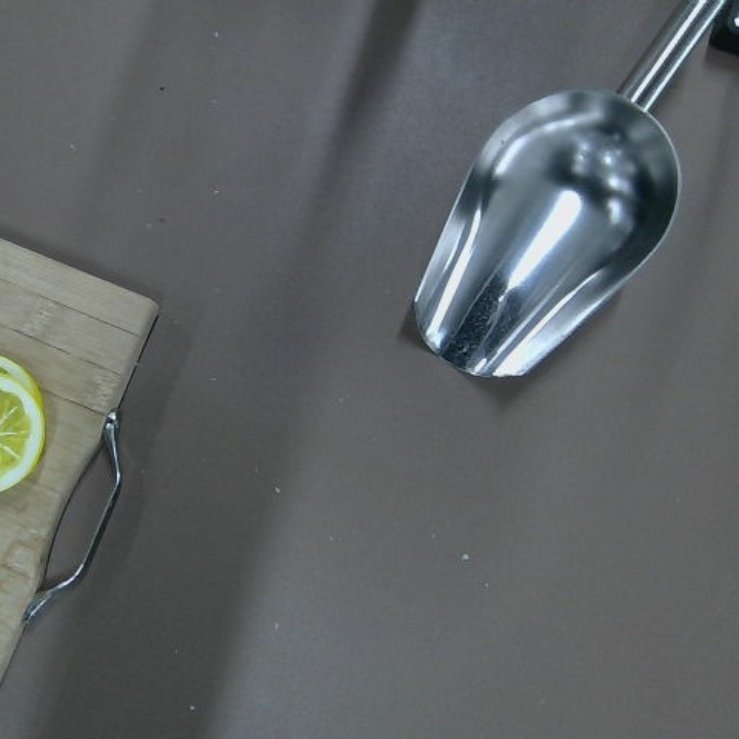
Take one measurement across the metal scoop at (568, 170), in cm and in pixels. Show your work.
True size ≈ 9.5 cm
Edges: (512, 117), (654, 251)
Size in pixels = √((654 - 512)² + (251 - 117)²) = 195 px
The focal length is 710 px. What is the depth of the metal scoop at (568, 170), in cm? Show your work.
Distance = focal length × true size / size in pixels = 710 × 9.5 / 195 = 34.6 cm
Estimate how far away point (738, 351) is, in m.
0.37
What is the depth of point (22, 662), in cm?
37.1
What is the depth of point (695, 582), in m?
0.36
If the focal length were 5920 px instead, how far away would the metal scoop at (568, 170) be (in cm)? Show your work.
Distance = focal length × true size / size in pixels = 5920 × 9.5 / 195 = 288.4 cm
